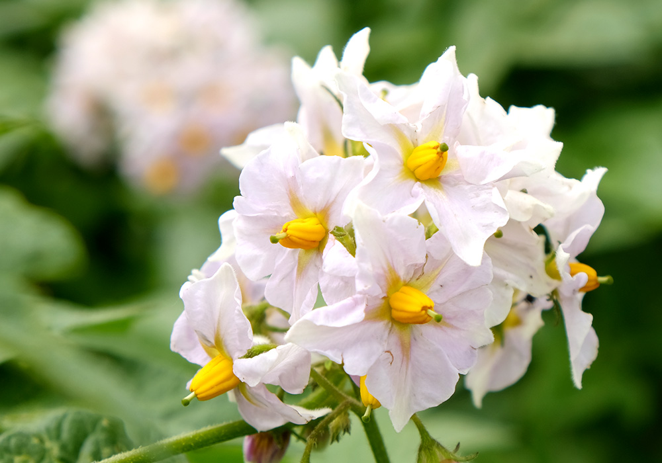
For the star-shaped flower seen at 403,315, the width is three centimetres.
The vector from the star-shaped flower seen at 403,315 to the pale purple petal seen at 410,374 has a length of one centimetre.
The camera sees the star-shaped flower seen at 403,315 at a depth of fourteen centimetres.
